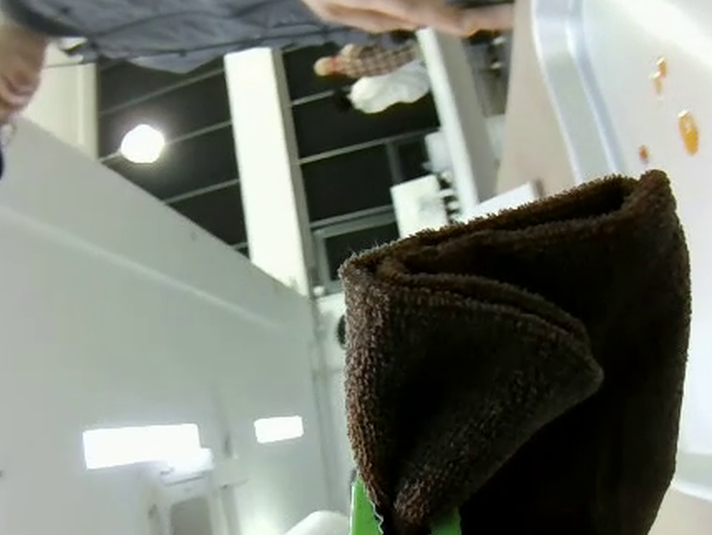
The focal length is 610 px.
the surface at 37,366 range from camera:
2.206 meters
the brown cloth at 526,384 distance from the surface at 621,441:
0.038 meters
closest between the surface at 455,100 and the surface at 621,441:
the surface at 621,441
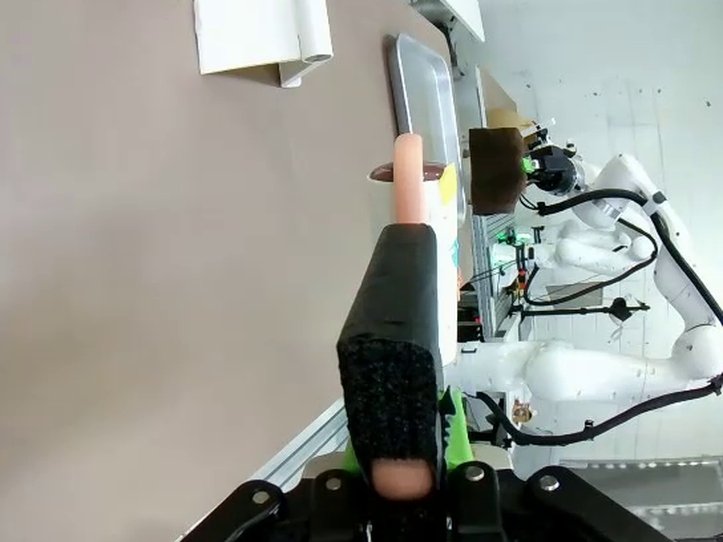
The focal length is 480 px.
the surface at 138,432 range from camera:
0.299 meters
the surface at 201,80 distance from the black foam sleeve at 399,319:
0.349 meters
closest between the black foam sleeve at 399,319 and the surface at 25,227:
the black foam sleeve at 399,319
